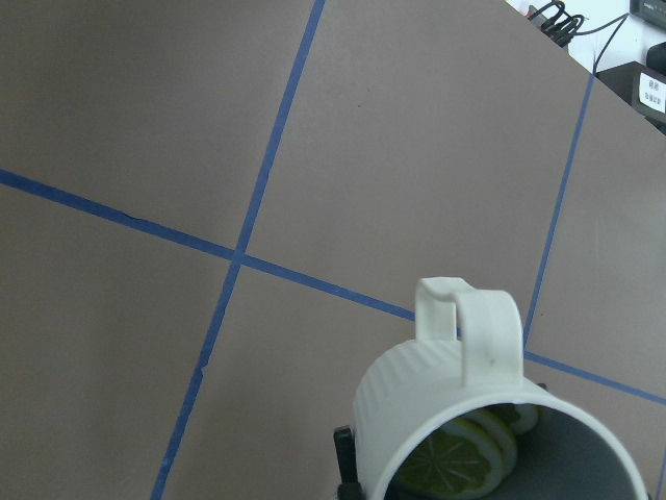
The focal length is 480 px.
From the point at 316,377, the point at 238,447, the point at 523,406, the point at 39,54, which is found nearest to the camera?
the point at 523,406

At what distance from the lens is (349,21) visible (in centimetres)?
48.7

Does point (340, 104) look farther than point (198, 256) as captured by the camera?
Yes

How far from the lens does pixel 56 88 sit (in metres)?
0.367

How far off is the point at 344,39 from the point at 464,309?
1.282 feet

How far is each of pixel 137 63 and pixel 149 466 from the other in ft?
1.094

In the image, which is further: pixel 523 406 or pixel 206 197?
pixel 206 197

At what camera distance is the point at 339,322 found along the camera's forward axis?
490mm

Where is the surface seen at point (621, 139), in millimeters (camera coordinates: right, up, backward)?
(424, 167, -710)

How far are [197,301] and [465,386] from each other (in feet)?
0.992

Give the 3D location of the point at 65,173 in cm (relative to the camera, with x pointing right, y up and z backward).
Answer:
(-20.6, 6.1, -37.1)

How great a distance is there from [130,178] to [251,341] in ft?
0.575

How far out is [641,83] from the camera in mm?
790

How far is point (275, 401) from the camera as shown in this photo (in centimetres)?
45.8

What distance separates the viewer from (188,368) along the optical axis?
419 millimetres

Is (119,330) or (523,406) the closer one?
(523,406)

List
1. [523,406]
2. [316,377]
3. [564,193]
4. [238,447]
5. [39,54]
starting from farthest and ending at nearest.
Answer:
[564,193] > [316,377] > [238,447] > [39,54] > [523,406]

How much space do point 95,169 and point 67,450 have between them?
22.1cm

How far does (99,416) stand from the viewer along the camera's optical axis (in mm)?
386

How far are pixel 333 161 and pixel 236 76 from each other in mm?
120

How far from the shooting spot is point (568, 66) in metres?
0.649

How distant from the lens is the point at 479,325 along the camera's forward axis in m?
0.170

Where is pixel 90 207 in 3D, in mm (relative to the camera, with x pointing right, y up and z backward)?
(-191, 35, -379)
